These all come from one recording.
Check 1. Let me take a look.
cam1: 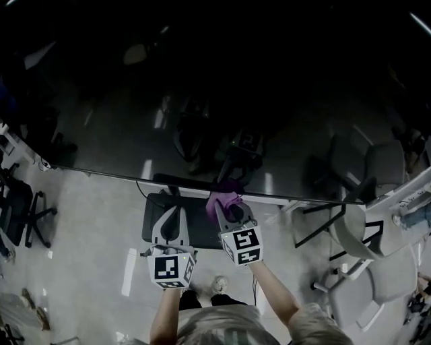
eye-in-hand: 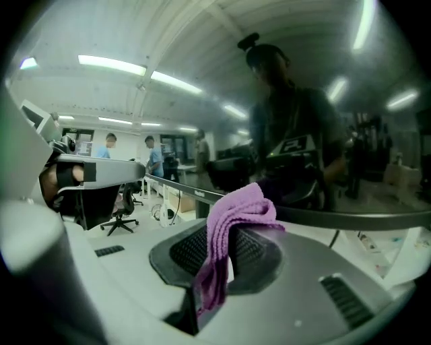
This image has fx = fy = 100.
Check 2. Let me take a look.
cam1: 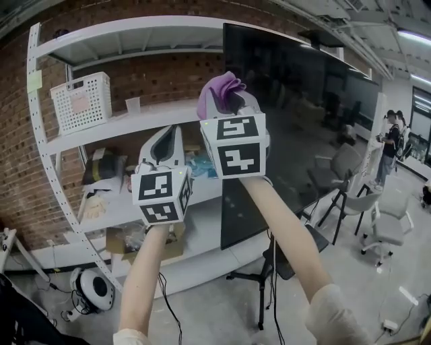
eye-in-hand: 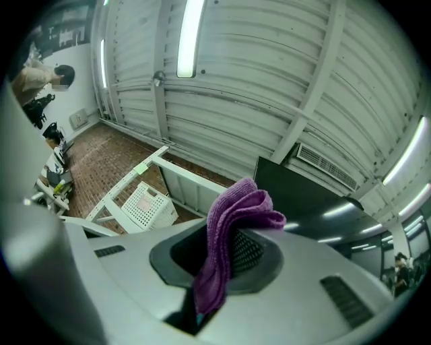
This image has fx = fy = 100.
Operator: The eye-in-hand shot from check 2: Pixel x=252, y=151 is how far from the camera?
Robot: 1.496m, roughly.
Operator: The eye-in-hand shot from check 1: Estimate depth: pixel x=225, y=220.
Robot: That's 0.081m.
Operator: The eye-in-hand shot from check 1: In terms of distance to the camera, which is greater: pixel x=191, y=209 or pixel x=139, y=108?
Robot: The more distant is pixel x=139, y=108.
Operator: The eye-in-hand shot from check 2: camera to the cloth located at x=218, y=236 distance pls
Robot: I'd say 0.077m.
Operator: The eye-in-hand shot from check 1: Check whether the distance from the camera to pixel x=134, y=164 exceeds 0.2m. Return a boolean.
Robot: False
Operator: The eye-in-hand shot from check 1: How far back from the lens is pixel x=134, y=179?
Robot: I'd estimate 0.116m.
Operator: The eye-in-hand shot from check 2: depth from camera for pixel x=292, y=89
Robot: Somewhere near 0.774m.
